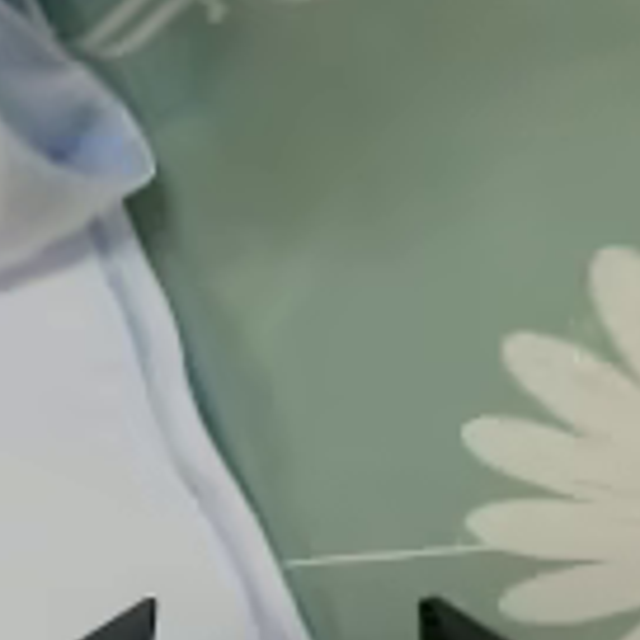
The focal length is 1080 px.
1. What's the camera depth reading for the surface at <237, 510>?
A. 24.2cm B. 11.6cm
A
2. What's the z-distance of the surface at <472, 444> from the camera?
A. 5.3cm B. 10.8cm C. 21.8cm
C
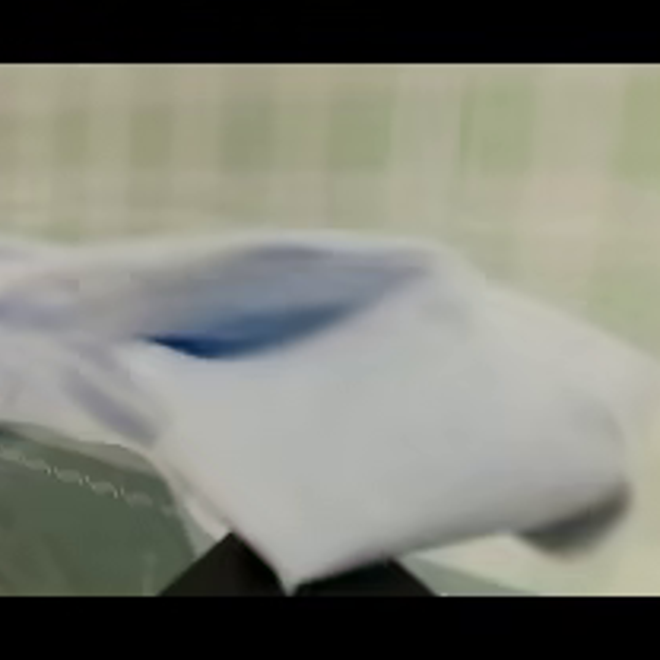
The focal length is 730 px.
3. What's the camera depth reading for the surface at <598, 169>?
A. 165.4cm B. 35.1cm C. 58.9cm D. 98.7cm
B
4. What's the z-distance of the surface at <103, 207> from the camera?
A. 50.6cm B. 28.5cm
A
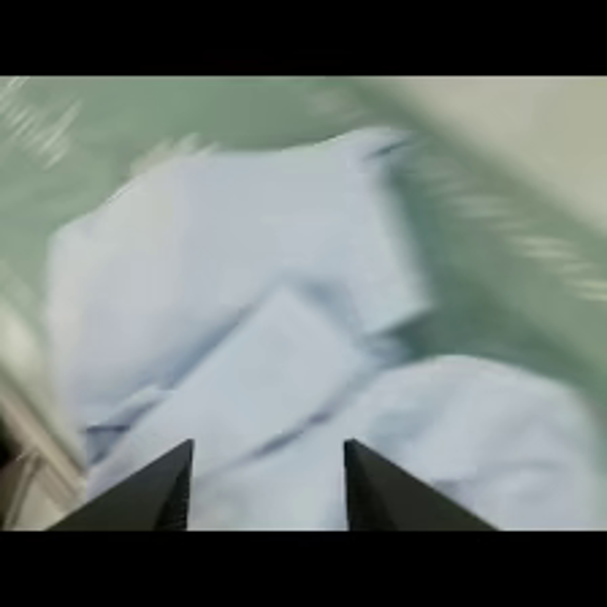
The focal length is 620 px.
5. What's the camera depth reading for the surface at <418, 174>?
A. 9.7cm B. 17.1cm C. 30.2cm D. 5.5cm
C
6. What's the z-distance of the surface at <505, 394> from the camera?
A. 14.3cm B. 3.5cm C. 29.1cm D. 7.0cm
C
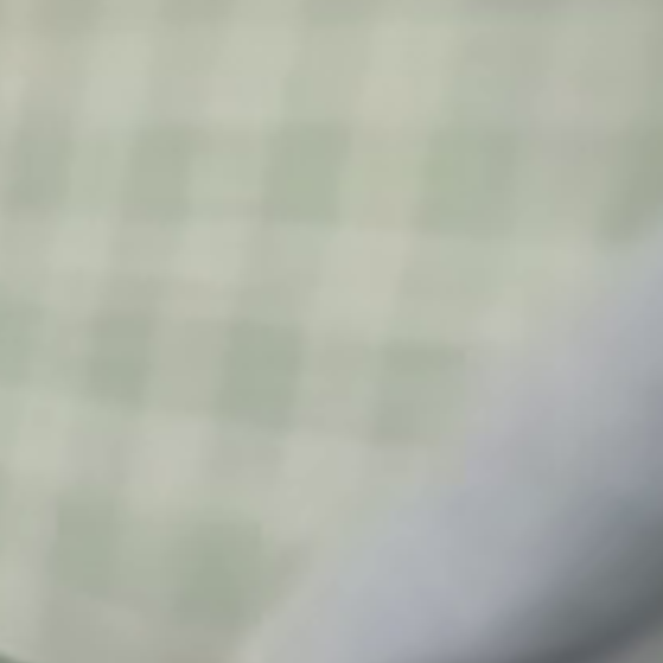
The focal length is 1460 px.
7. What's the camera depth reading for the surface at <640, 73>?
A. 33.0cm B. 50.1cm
B
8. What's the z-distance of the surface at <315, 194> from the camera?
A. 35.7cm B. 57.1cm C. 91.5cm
B
